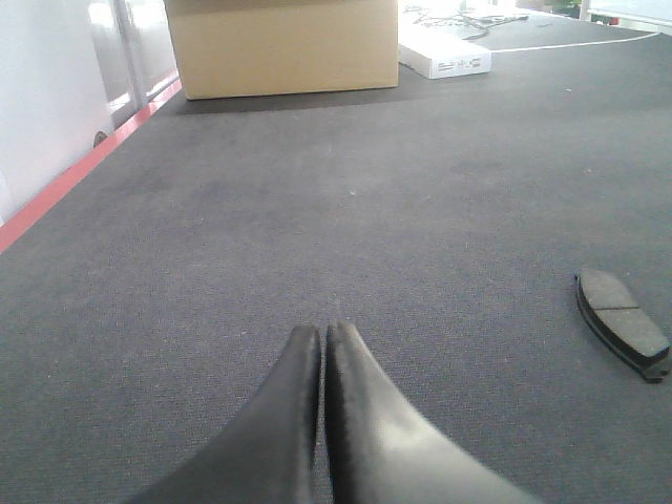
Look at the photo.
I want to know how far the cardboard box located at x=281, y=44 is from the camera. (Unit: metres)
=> 1.065
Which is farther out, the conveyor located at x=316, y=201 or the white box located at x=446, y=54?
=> white box
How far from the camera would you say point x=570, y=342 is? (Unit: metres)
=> 0.353
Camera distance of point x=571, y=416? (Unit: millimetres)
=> 301
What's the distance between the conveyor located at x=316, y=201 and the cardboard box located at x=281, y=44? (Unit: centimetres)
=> 59.0
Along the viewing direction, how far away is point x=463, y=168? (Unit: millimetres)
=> 651
